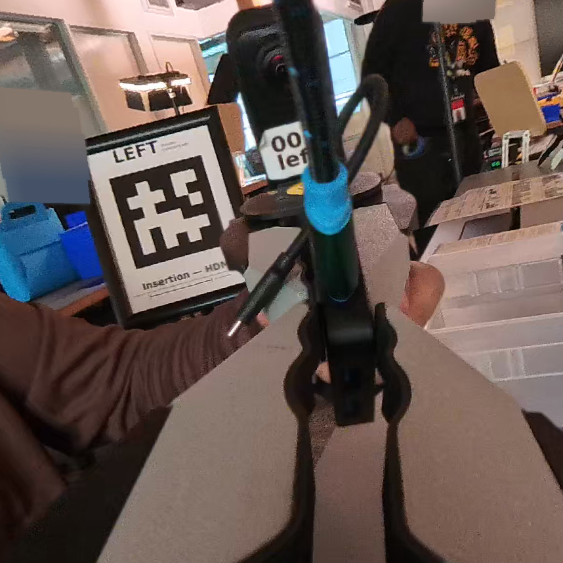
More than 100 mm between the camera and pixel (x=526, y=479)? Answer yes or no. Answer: no
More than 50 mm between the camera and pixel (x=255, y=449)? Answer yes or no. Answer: yes
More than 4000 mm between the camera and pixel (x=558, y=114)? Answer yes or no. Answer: no
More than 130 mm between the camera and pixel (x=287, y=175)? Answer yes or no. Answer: yes
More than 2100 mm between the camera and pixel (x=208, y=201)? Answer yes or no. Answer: no
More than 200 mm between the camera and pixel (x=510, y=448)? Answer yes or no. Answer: no
